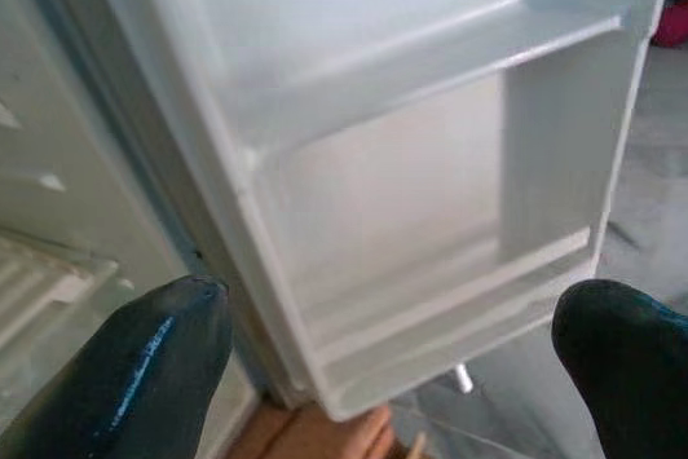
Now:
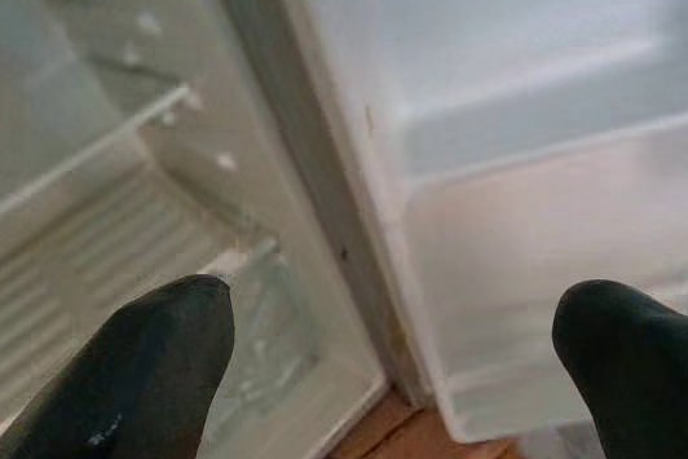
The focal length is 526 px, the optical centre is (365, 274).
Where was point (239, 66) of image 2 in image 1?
[63, 67]
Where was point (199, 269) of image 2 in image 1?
[35, 300]
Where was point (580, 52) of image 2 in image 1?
[373, 36]
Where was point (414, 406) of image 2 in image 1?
[289, 407]
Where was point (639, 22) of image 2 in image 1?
[412, 11]
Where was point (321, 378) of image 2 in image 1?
hidden
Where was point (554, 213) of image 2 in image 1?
[378, 186]
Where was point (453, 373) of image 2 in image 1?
[323, 344]
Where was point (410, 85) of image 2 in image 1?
[237, 72]
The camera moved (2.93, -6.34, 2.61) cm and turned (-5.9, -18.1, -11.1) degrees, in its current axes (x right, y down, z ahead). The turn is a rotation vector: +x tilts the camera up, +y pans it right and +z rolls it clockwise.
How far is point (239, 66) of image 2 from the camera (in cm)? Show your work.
In image 1: (63, 67)
Lens distortion: small
With the camera's turn undone = (63, 67) rotated by (5.9, 18.1, 11.1) degrees = (291, -8)
Parallax in y = -8 - 66 = -74 px
Pixels from centre = -8 - 274 = -282 px
Depth = (focal length × move down - pixels from centre × move ahead) / parallax = (526 × (-6.34) - (-282) × 2.61) / (-74) = (-3334.84 - (-736.02)) / (-74) = -2598.82 / (-74) = 35.1 cm
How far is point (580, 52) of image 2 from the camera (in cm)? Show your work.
In image 1: (373, 36)
Lens distortion: small
With the camera's turn undone = (373, 36) rotated by (5.9, 18.1, 11.1) degrees = (610, -30)
Parallax in y = -30 - 52 = -82 px
Pixels from centre = -30 - 274 = -304 px
Depth = (focal length × move down - pixels from centre × move ahead) / parallax = (526 × (-6.34) - (-304) × 2.61) / (-82) = (-3334.84 - (-793.44)) / (-82) = -2541.4 / (-82) = 31.0 cm
